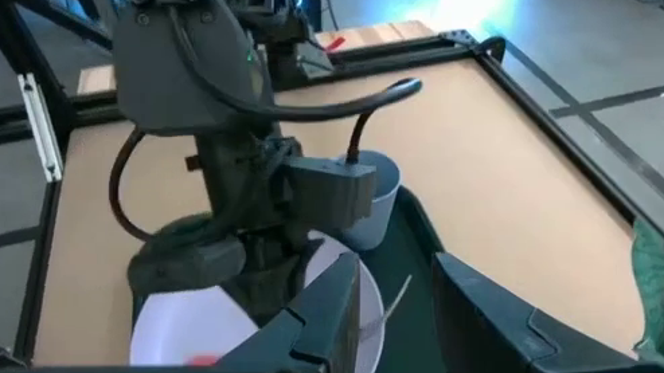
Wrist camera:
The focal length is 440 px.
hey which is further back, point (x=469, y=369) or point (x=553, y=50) point (x=553, y=50)
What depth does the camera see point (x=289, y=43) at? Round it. 76cm
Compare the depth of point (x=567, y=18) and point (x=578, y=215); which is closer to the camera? point (x=578, y=215)
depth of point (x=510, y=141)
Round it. 68cm
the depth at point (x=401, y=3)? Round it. 307cm
